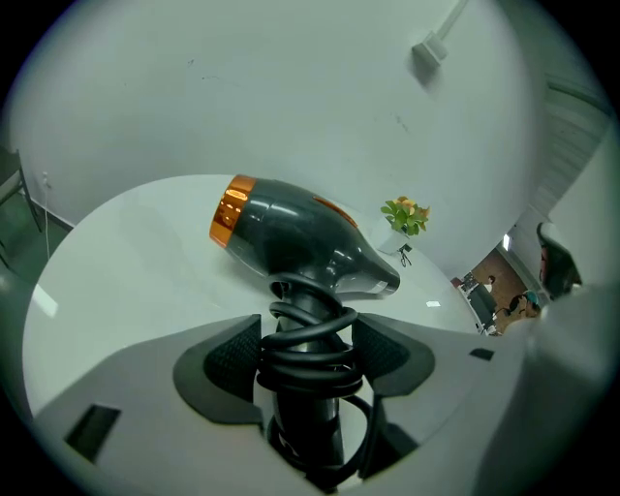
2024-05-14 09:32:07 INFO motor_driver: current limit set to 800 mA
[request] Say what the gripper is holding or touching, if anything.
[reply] The gripper's jaws are around the cord-wrapped handle of a hair dryer.
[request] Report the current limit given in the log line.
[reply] The current limit is 800 mA.
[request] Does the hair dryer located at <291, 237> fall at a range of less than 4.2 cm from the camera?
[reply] No.
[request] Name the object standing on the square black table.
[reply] The table is white and rounded, not square and black; a hair dryer is on it.
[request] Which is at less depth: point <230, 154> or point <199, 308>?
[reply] Point <199, 308>.
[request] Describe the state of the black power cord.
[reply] Coiled around the handle
